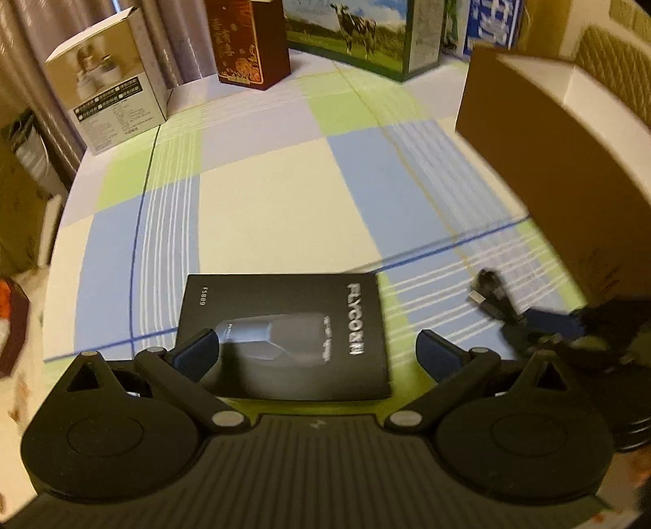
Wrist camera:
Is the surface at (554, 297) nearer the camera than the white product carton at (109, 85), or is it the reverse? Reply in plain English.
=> Pretty sure it's the surface at (554, 297).
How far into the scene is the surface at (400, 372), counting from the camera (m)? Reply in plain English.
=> Close to 0.189 m.
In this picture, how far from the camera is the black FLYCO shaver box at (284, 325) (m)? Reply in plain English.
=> 0.167 m.
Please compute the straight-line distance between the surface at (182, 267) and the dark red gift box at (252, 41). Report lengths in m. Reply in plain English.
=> Straight line: 0.306 m.
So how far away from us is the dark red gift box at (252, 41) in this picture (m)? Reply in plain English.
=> I'd say 0.319 m.
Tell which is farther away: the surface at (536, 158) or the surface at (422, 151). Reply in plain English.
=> The surface at (422, 151) is farther.
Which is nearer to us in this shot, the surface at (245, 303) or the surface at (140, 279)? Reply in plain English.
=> The surface at (245, 303), I think.
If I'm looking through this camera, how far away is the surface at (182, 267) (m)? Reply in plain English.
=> Looks like 0.241 m.
